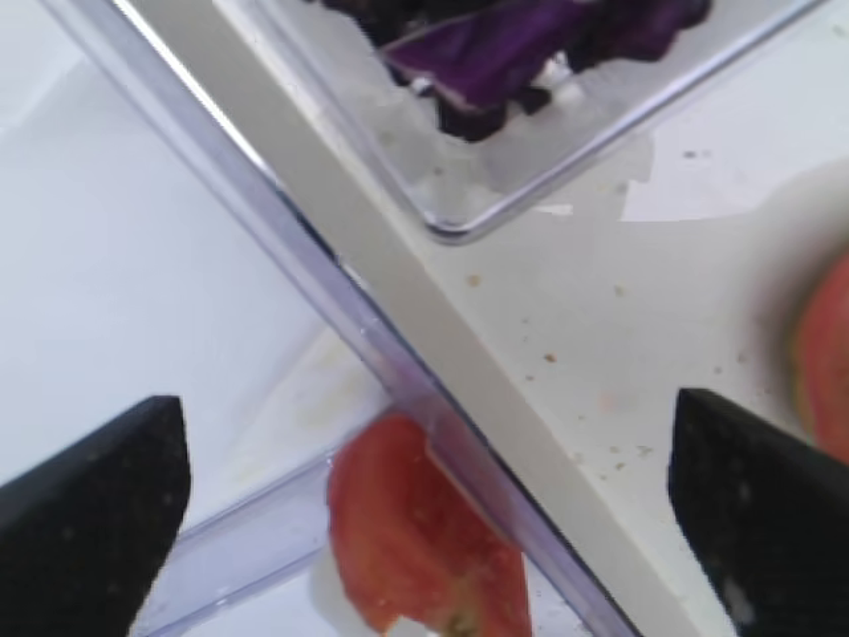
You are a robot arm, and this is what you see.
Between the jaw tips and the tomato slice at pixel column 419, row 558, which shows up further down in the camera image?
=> The tomato slice at pixel column 419, row 558 is further down in the camera image.
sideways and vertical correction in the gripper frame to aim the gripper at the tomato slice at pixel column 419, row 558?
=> You'd move 0.002 metres to the left and 0.053 metres down.
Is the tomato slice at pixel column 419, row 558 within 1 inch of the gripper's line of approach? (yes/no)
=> no
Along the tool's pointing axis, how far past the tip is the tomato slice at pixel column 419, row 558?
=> Something like 0.025 metres.
